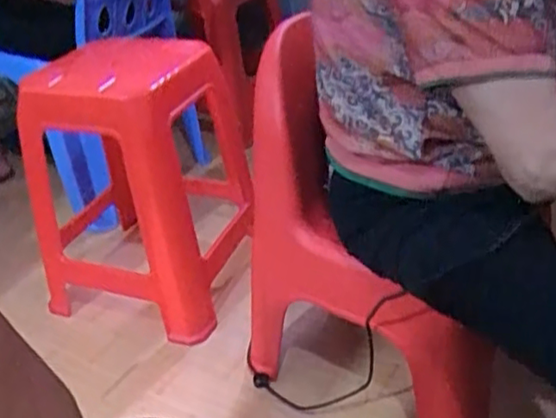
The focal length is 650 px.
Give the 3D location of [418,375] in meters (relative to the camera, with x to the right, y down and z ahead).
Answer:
(0.189, 0.224, 0.880)

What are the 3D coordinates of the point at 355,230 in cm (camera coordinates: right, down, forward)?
(9.7, 2.7, 81.9)

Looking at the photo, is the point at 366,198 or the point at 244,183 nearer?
the point at 366,198

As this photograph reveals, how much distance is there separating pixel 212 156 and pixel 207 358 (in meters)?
0.55

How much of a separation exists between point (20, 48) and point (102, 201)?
348 mm

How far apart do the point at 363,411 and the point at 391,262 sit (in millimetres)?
335

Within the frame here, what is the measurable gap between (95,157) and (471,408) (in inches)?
34.04

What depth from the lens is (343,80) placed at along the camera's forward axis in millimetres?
663

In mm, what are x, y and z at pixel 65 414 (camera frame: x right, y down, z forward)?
(-90, 87, 274)

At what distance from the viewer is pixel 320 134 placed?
0.78 m

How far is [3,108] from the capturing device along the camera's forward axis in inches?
64.57

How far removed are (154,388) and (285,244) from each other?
0.38 m

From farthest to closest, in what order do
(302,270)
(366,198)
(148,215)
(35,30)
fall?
(35,30) → (148,215) → (302,270) → (366,198)

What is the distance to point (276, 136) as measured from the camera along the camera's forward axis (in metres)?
0.84

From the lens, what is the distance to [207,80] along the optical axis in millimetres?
1024

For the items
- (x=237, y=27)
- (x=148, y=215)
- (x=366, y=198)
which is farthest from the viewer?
(x=237, y=27)

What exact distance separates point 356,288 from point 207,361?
38.3cm

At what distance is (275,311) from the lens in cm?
99.7

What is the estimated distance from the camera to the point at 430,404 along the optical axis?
89.6 cm

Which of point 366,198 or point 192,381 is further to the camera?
point 192,381

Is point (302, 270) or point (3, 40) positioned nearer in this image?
point (302, 270)

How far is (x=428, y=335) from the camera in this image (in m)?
0.81

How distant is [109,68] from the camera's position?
1.11m
